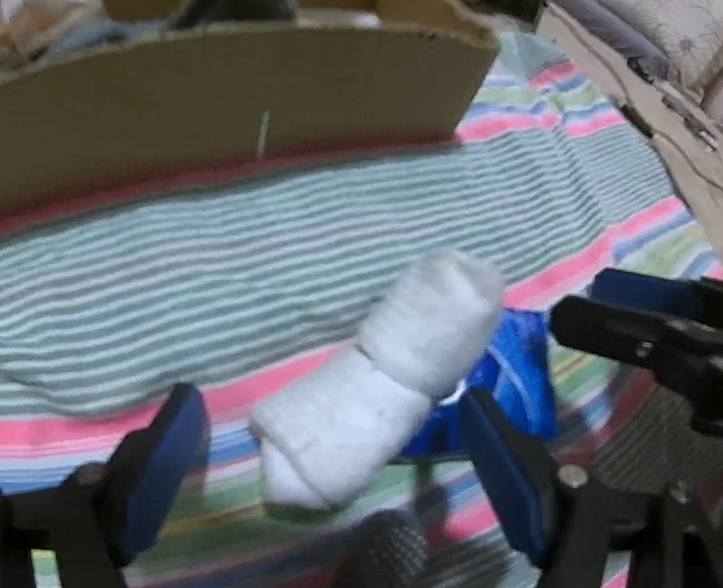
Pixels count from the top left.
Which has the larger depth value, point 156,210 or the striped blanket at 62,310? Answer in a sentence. Comparing point 156,210 with the striped blanket at 62,310, the object at greater depth is point 156,210.
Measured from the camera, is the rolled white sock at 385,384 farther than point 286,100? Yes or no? No.
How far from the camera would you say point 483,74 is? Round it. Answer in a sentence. From the lens, point 483,74 is about 17 cm away.
